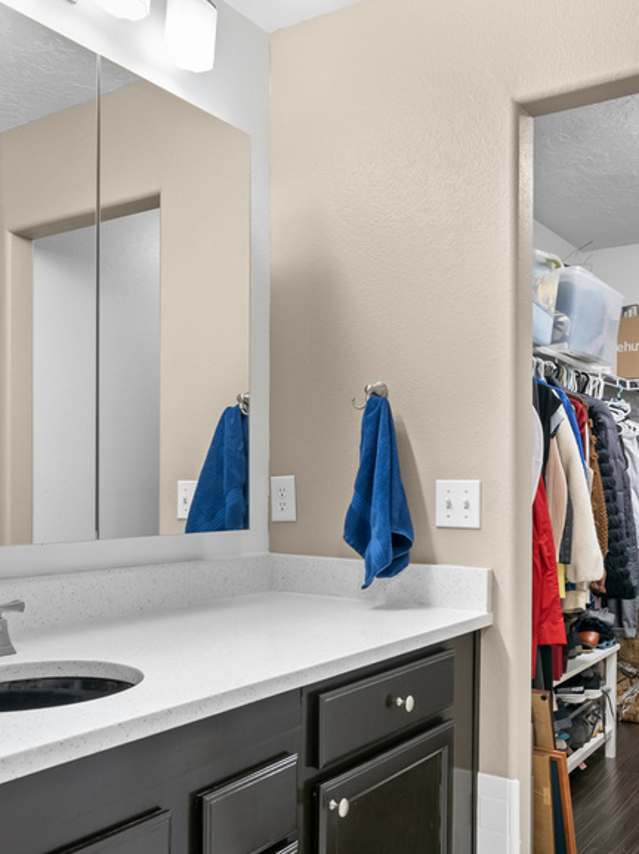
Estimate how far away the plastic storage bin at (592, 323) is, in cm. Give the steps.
Endpoints: (588, 271), (589, 364)
Real size ≈ 32.5 cm
Size in pixels = √((589 − 588)² + (364 − 271)²) = 93 px
Focal length ≈ 850 px
Depth = focal length × real size / size in pixels = 850 × 32.5 / 93 = 297.0 cm
